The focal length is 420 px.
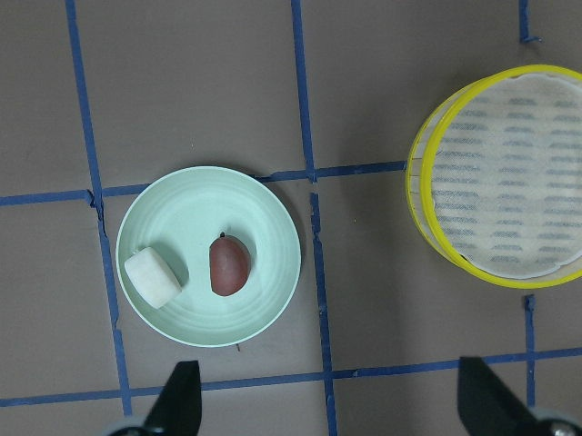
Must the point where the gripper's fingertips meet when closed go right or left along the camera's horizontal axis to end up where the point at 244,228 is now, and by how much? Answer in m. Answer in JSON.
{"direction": "left", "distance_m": 0.068}

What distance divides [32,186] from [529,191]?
1.783 feet

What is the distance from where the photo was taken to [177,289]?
0.46 m

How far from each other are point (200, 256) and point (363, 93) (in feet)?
0.84

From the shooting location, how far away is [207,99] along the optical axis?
0.46 metres

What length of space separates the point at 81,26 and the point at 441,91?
0.40 m

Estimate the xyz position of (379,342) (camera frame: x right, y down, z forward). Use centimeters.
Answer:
(10.1, 14.4, 49.4)

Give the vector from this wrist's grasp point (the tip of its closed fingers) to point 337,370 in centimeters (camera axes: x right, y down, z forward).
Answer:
(4.0, 12.0, 33.8)

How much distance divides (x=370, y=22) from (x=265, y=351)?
0.39 m

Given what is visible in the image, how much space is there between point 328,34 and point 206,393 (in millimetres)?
433

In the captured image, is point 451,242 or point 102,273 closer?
point 451,242

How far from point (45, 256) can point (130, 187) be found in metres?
0.13

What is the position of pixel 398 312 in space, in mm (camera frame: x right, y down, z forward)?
(122, 107, 490)

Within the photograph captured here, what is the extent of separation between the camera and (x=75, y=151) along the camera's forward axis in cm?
46.8

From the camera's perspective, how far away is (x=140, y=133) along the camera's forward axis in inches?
18.36

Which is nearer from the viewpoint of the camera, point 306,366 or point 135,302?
point 135,302

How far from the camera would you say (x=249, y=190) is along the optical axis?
456 millimetres

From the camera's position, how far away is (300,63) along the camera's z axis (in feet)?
1.50

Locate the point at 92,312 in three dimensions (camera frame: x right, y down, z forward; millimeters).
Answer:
(-233, 108, 488)

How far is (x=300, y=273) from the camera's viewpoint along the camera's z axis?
48.5 cm

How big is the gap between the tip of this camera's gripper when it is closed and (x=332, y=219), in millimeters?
324

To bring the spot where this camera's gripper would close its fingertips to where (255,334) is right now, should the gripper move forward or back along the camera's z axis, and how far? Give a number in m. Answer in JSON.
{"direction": "forward", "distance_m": 0.303}

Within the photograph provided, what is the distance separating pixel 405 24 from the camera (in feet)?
1.49

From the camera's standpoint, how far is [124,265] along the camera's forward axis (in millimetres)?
460

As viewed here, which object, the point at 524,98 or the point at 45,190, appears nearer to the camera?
the point at 524,98
